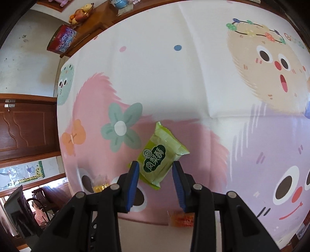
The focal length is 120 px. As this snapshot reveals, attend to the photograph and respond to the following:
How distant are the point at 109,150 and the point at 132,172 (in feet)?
0.29

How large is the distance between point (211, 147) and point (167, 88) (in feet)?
0.28

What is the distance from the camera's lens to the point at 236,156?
4.34 inches

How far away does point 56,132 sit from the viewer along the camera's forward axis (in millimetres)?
1394

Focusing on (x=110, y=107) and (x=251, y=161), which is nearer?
(x=251, y=161)

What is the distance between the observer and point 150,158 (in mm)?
129

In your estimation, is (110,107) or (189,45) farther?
(110,107)

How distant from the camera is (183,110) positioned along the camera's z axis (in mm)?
128

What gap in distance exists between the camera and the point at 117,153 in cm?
16.4

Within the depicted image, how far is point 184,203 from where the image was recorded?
6.7cm

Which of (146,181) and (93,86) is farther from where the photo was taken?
(93,86)

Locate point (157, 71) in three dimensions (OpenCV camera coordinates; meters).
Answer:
(0.002, -0.079, 0.135)

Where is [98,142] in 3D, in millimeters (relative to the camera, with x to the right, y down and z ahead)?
(-92, 15, 176)

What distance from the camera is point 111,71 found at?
0.16 m

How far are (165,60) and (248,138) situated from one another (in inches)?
5.42

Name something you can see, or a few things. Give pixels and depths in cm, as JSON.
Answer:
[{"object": "green foil snack packet", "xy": [158, 159], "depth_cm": 12.6}]

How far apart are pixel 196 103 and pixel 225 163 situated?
7.6 centimetres

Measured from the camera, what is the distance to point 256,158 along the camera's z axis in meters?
0.10
